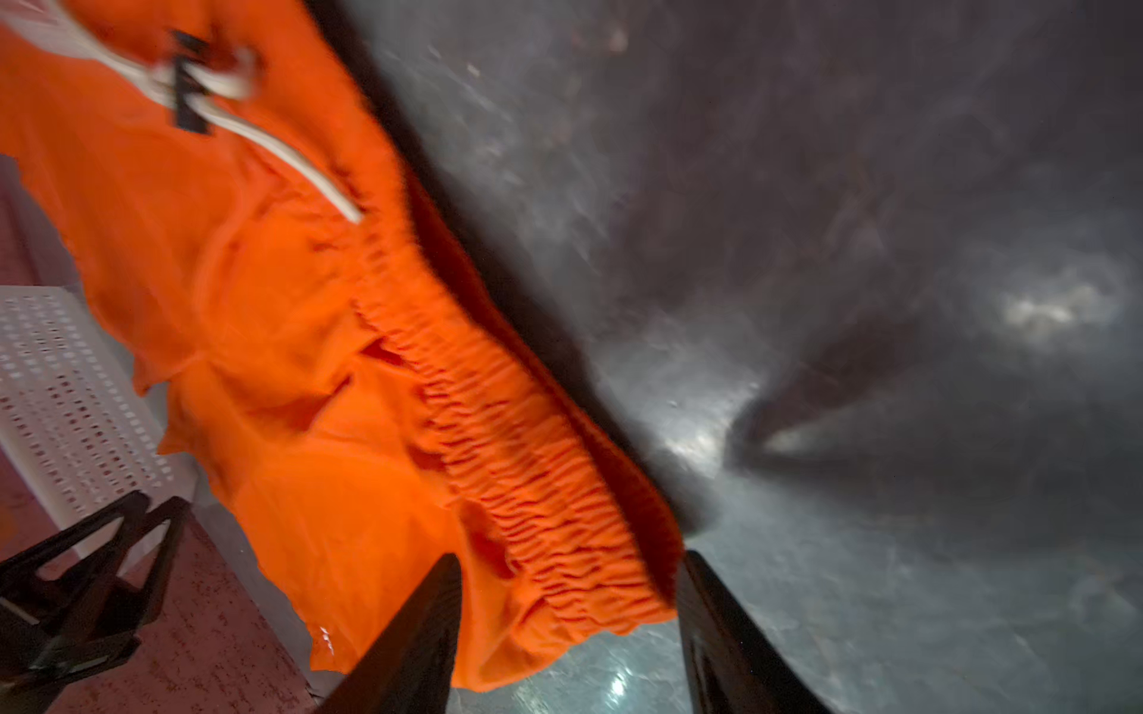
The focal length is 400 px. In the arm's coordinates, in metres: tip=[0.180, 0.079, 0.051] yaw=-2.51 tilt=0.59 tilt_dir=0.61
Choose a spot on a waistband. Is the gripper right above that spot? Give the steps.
Waistband: at (525, 470)
Going straight down, the gripper lands at: (614, 496)
Error right in the picture ≈ -0.027 m
Error up in the picture ≈ 0.001 m
Picture right, in the arm's axes = (cos(yaw), sin(yaw)) = (cos(-2.51), sin(-2.51)) = (-0.807, -0.590)
Picture up, in the arm's axes = (-sin(yaw), cos(yaw)) = (0.590, -0.807)
Move = error right · picture right + error up · picture up = -0.027 · (-0.807, -0.590) + 0.001 · (0.590, -0.807) = (0.022, 0.015) m
New position = tip + move = (0.180, 0.079) + (0.022, 0.015) = (0.202, 0.094) m
Length of the move = √(0.022² + 0.015²) = 0.027 m
Lined up (within 0.02 m)? 0.027 ≥ 0.02, so no
